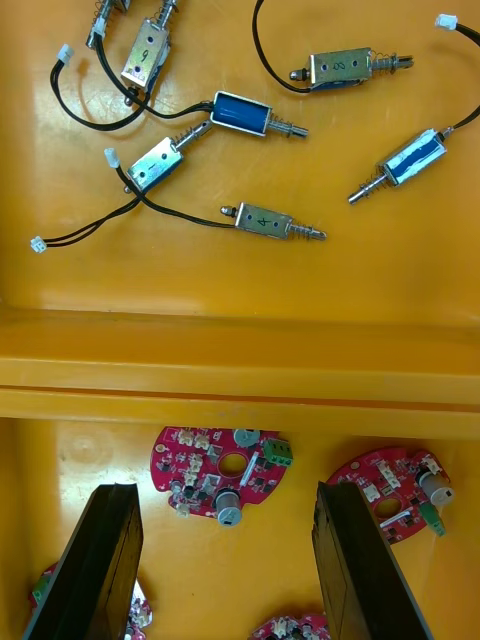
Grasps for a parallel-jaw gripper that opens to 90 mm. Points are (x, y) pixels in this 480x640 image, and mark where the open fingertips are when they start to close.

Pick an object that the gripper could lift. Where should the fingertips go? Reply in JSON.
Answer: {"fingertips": [[148, 121], [198, 188]]}

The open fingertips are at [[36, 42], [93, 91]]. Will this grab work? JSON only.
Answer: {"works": true}

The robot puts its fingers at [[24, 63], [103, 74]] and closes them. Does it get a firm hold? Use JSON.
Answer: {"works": false, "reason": "blocked"}

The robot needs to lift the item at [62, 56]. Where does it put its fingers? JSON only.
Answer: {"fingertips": [[43, 50], [81, 90]]}

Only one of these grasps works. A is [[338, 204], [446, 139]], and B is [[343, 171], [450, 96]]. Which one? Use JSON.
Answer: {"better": "A", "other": "slips"}

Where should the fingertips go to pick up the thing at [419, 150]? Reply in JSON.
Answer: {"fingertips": [[372, 142], [408, 199]]}

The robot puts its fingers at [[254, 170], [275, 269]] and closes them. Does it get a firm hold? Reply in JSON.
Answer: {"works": true}

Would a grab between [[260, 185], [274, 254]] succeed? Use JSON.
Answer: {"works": true}

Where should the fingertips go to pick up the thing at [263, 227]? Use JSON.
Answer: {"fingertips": [[273, 256], [288, 193]]}

